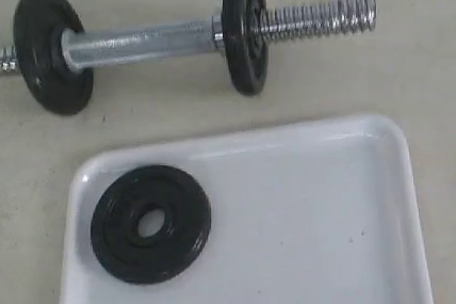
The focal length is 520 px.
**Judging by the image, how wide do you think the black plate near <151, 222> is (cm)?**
It measures about 9.3 cm.

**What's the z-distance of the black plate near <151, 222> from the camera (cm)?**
Estimated at 40.7 cm.

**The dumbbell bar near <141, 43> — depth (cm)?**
40.8 cm, roughly.

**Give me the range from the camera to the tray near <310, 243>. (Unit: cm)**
The tray near <310, 243> sits about 38.1 cm away.

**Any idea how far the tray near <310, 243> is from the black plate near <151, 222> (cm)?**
I get 12.5 cm.

